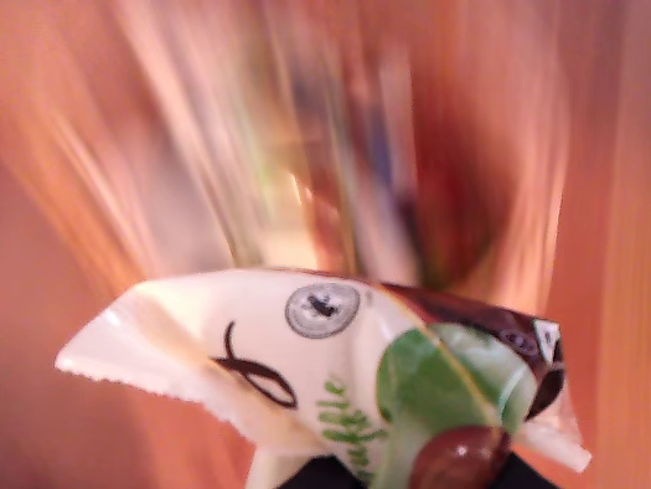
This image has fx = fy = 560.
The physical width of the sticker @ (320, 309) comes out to 13 millimetres.
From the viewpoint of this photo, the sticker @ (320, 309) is 100 millimetres away.
